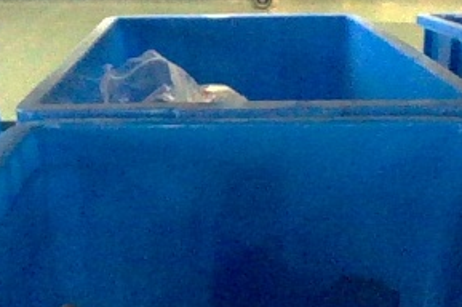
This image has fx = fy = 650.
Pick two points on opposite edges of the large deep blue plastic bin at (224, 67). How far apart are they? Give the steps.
Actual size ≈ 34.4 cm
Opposite edges: (59, 67), (440, 67)
Size in the image = 440 - 59 = 381 px
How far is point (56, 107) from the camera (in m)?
0.456
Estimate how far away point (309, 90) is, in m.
0.907
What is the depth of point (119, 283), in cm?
47.4
